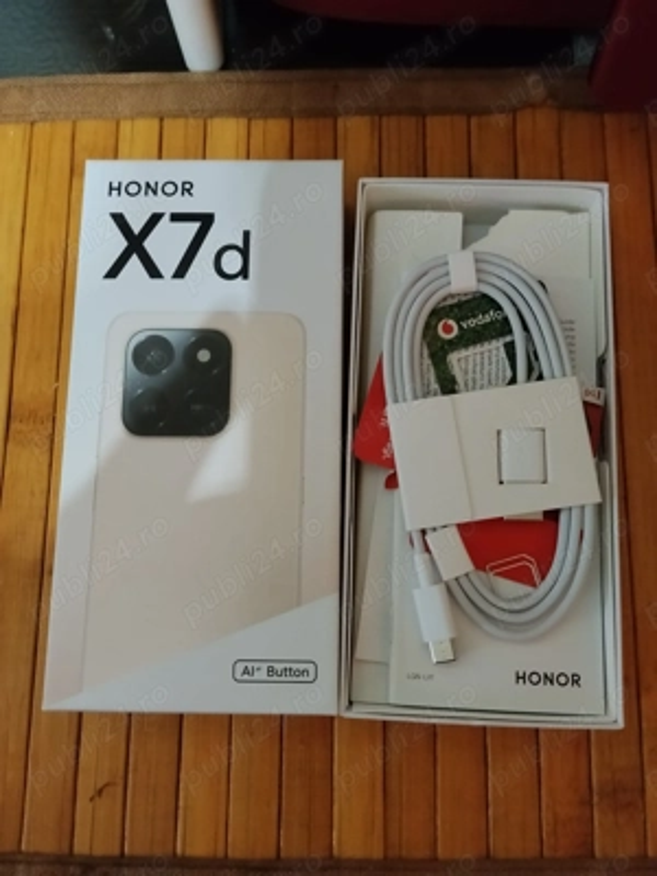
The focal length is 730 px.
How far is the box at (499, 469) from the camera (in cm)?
25.6
